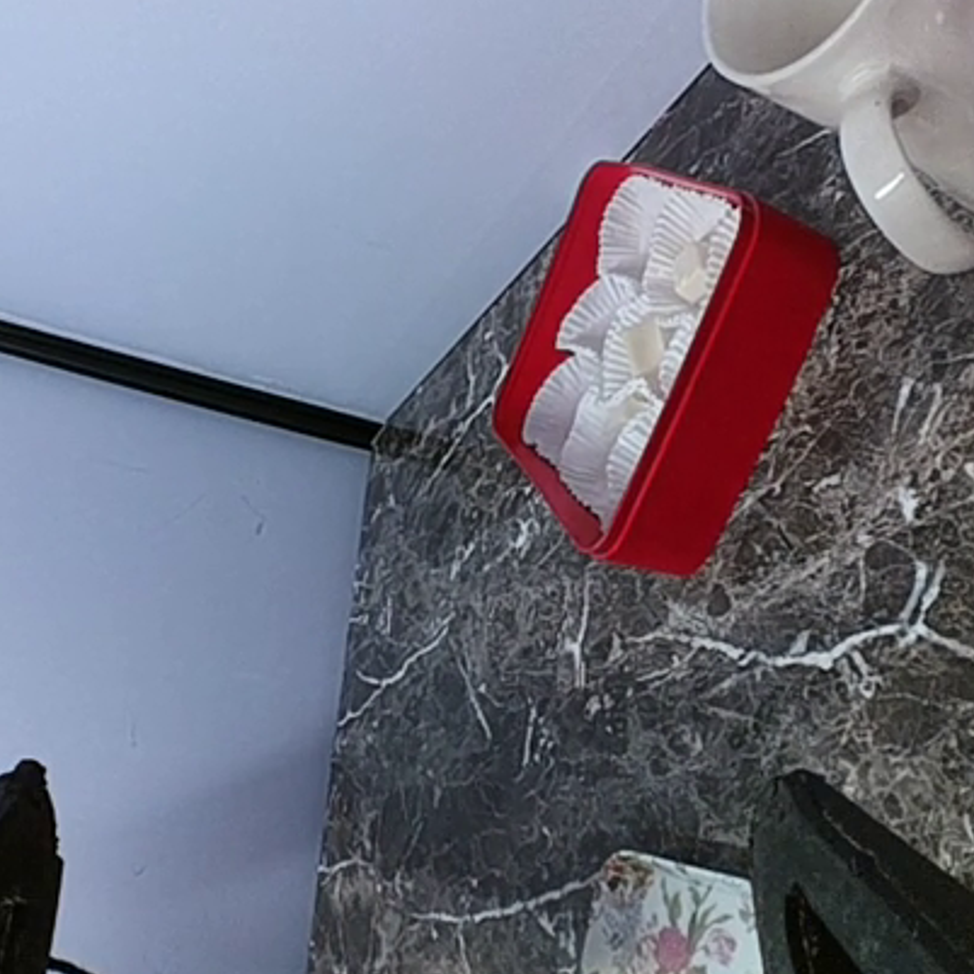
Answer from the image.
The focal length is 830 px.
> After a horizontal flip of this frame, like a selfie preview, where would the mug at pixel [868, 3] appear: right or left?
Left.
> With sorted(objs, key=lambda o: o.x), would the mug at pixel [868, 3] appear after or before a detection at the image's centre column?
After.
